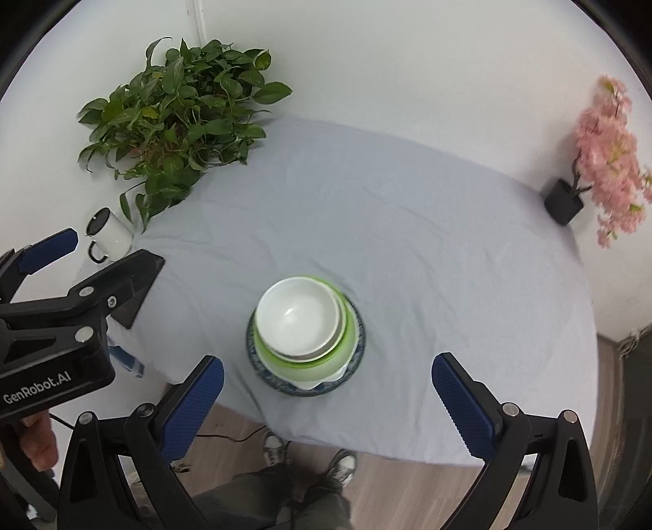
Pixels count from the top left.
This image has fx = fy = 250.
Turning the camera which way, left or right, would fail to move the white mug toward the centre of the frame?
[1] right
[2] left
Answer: 1
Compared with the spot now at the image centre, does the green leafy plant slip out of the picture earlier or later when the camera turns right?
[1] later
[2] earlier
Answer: 2
